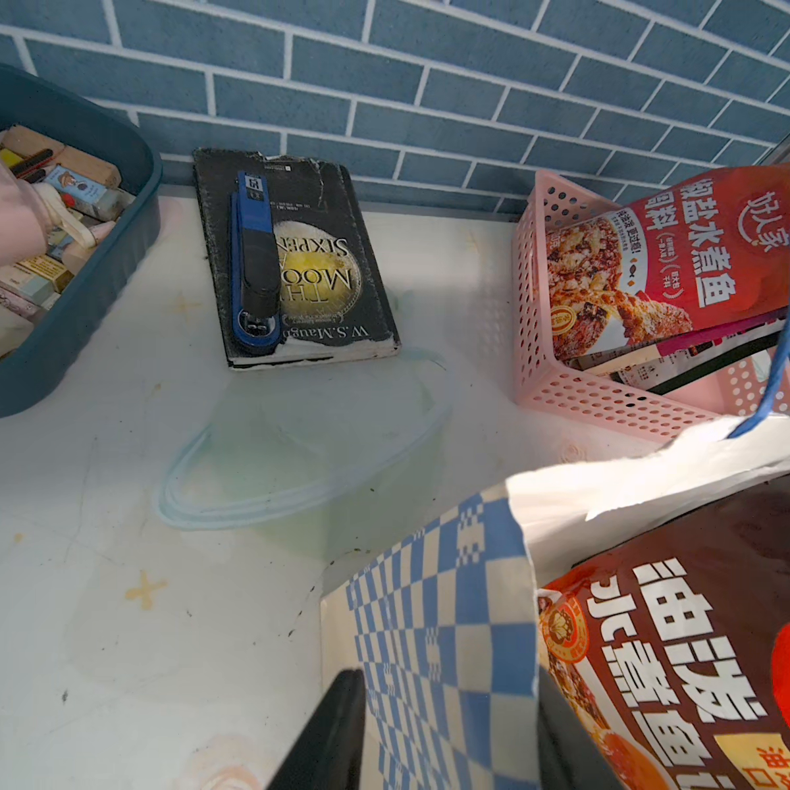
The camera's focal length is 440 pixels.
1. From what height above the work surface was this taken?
Approximately 356 mm.
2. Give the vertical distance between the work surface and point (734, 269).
Approximately 168 mm.
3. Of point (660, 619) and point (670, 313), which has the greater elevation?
Point (660, 619).
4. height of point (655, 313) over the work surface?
Approximately 115 mm.
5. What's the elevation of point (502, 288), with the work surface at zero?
Approximately 0 mm.
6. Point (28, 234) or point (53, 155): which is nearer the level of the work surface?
Point (53, 155).
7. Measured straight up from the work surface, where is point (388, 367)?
Approximately 0 mm.
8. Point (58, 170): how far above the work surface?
Approximately 36 mm.
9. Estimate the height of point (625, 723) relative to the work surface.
Approximately 141 mm.
